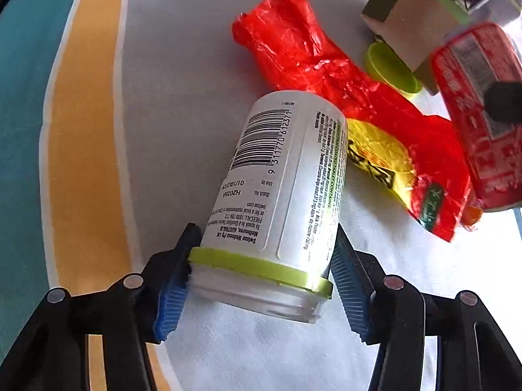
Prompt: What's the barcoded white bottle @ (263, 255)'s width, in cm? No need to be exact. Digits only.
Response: 4

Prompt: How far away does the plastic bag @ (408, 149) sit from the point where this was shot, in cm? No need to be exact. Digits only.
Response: 17

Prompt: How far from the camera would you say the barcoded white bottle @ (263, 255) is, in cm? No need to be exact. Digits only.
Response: 8

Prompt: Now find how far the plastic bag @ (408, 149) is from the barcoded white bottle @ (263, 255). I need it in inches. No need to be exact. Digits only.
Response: 5

